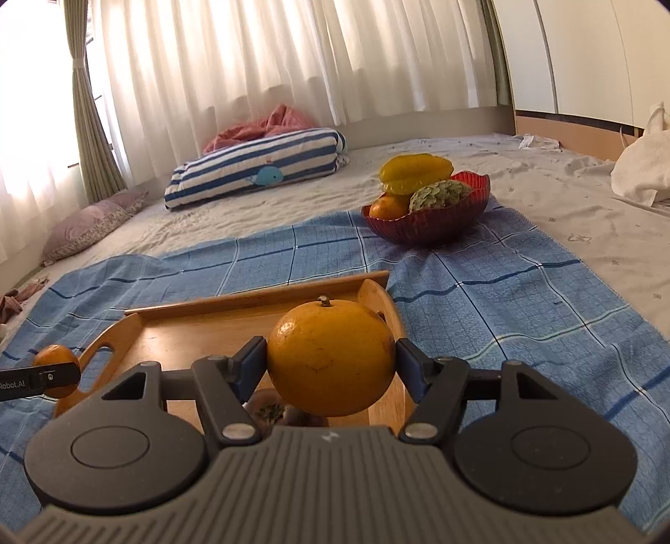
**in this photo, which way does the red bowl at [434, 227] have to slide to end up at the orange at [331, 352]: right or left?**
left

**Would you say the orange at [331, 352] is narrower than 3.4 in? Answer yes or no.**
yes

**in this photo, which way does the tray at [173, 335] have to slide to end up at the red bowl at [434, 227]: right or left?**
right

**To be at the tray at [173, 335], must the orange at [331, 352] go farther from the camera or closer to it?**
farther

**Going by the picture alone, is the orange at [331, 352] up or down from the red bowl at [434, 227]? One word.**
down

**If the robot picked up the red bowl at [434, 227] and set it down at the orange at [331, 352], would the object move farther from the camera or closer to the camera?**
closer

